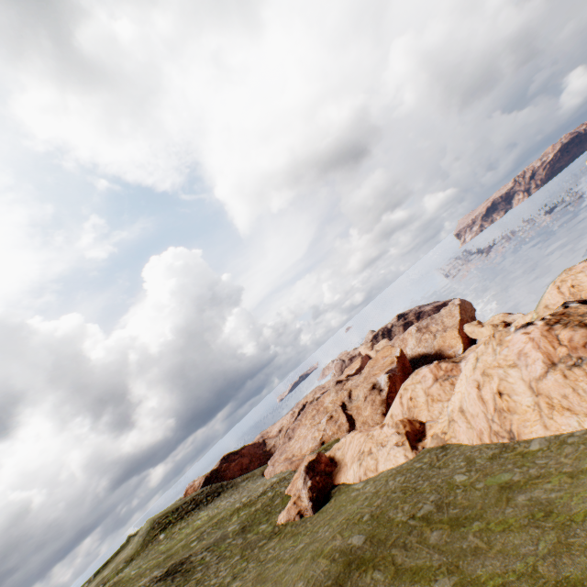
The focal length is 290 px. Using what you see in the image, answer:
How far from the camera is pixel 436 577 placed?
1157 centimetres

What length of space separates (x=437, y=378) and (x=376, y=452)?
11146 millimetres

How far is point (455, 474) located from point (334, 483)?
59.4ft

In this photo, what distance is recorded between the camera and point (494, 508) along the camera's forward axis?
13688 millimetres

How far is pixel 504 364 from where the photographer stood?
20.6 m

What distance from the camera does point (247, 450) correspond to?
78.2 metres

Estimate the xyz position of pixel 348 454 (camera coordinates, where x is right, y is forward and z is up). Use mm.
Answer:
(6688, 35375, -19401)

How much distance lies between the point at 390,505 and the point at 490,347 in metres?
13.7

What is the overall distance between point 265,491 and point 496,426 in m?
34.4

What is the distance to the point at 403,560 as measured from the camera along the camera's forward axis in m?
13.3

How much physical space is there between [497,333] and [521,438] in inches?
305

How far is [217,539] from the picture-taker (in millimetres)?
30609

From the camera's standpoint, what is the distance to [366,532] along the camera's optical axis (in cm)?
1658

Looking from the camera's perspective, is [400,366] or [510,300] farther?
[510,300]

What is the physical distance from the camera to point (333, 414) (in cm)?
5703

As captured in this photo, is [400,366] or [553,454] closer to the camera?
[553,454]

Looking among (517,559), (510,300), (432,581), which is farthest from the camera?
(510,300)

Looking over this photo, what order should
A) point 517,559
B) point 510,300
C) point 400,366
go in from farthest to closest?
point 510,300, point 400,366, point 517,559

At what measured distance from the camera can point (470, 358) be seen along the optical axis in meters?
24.5

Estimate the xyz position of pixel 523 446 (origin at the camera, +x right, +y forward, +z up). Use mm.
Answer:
(13822, 17656, -9187)

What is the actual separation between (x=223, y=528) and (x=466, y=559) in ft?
108

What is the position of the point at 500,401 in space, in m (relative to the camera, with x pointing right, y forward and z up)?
(14.30, 20.30, -7.45)

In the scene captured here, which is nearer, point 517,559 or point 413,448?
point 517,559
